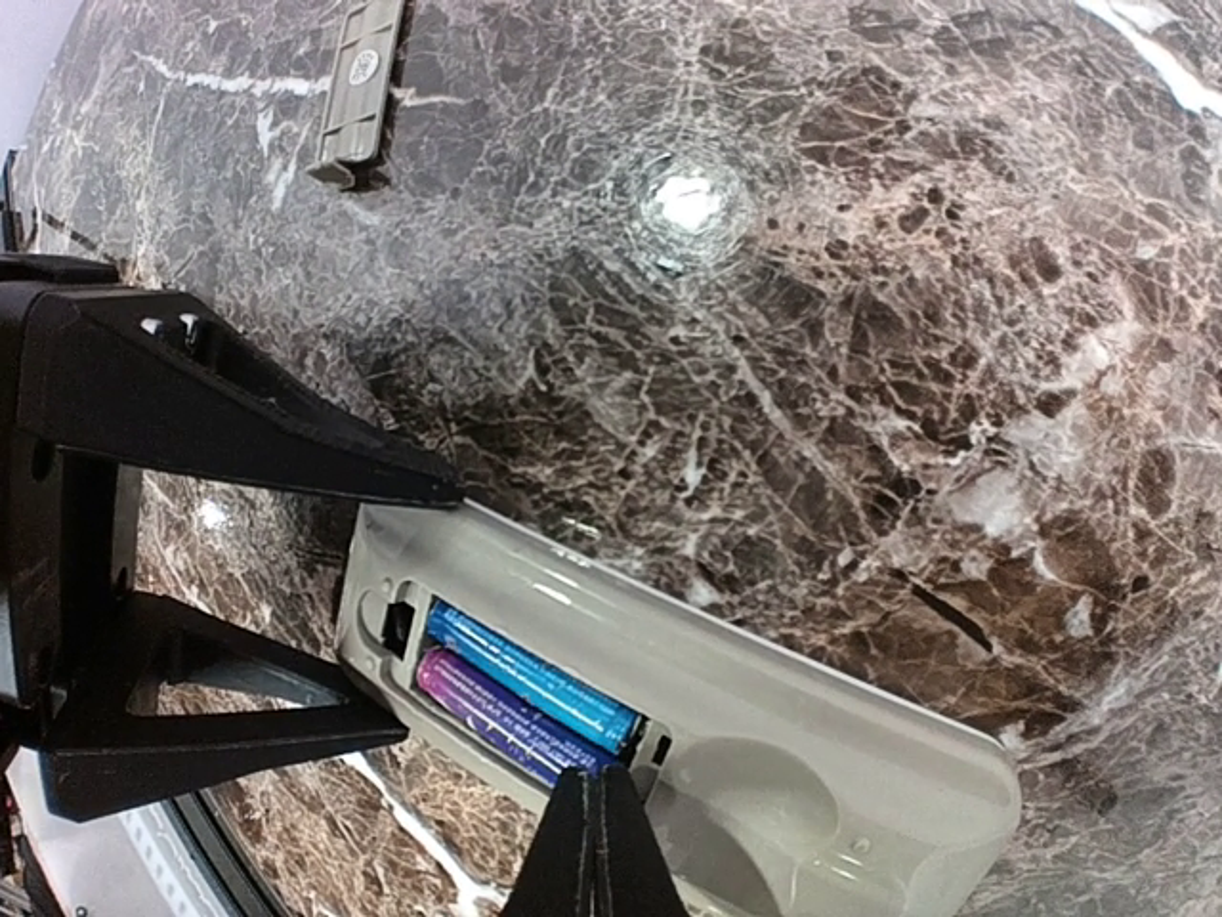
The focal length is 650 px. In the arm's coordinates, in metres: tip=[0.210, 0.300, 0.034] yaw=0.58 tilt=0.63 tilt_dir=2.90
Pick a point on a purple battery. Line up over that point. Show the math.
Purple battery: pixel (501, 721)
Where the gripper would land: (653, 736)
Offset right in the picture ≈ -0.020 m
Offset up in the picture ≈ 0.007 m
Picture right, in the arm's axes = (cos(yaw), sin(yaw)) = (cos(0.58), sin(0.58)) = (0.836, 0.548)
Picture up, in the arm's axes = (-sin(yaw), cos(yaw)) = (-0.548, 0.836)
Move = offset right × picture right + offset up × picture up = -0.020 × (0.836, 0.548) + 0.007 × (-0.548, 0.836) = (-0.021, -0.005) m
New position = tip + move = (0.210, 0.300) + (-0.021, -0.005) = (0.189, 0.295) m
Distance to move = √((-0.021)² + (-0.005)²) = 0.022 m
Already lined up (within 0.02 m)? 0.022 ≥ 0.02, so no
